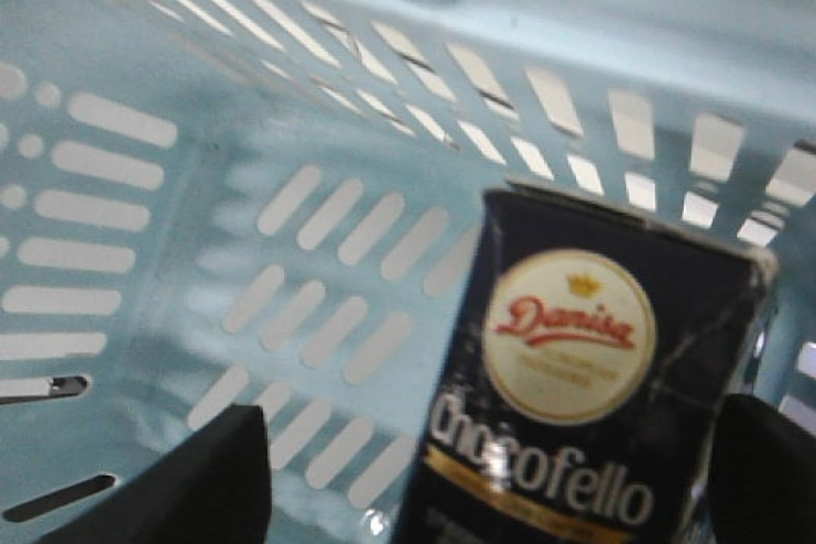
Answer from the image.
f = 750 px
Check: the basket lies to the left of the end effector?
Yes
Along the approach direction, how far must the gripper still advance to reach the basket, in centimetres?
20.9cm
